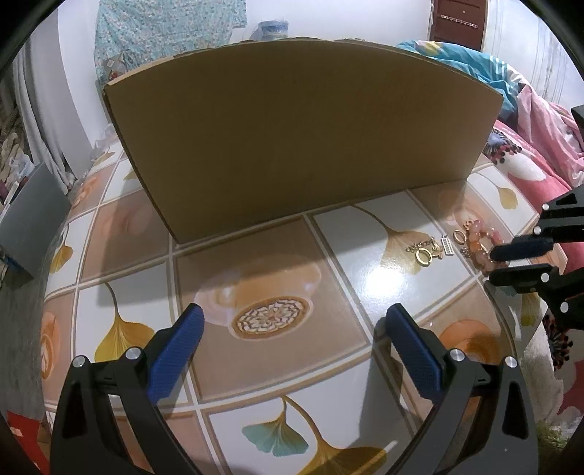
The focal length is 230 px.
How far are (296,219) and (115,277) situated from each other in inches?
5.57

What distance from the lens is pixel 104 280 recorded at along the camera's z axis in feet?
0.405

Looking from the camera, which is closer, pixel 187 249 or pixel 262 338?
pixel 262 338

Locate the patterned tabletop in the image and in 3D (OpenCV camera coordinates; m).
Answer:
[256,256], at (-0.022, 0.006, 0.138)

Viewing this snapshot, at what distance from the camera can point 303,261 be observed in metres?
0.135

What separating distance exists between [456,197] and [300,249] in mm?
167

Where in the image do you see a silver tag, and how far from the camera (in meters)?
(447, 247), 0.139 meters

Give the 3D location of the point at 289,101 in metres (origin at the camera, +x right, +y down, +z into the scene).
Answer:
(-0.001, -0.066, 0.087)

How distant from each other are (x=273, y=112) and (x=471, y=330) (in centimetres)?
16.9

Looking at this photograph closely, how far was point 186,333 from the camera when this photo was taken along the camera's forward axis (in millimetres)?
88

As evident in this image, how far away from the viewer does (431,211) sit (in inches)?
6.31

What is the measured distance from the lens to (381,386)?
0.297ft

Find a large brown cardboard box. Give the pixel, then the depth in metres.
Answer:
(292, 139), 0.106 metres

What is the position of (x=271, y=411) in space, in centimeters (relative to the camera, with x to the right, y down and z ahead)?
(-1.0, 7.8, 8.5)

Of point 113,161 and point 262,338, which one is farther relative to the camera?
point 113,161

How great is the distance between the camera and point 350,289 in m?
0.124

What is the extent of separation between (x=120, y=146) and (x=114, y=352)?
1.088 feet

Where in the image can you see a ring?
(423, 252)

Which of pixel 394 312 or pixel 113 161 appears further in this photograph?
pixel 113 161

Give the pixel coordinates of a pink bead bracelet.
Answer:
(478,238)

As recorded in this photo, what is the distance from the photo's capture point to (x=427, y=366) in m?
0.064

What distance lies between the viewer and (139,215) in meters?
0.162

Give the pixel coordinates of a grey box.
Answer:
[29,219]
